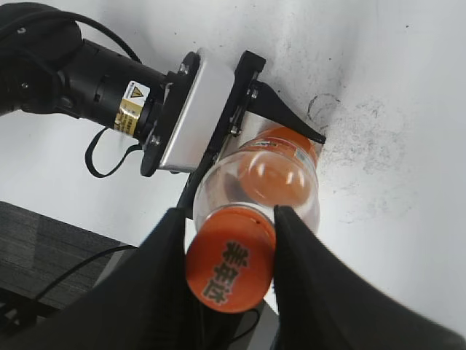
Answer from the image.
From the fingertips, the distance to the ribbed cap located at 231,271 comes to 1.7 centimeters.
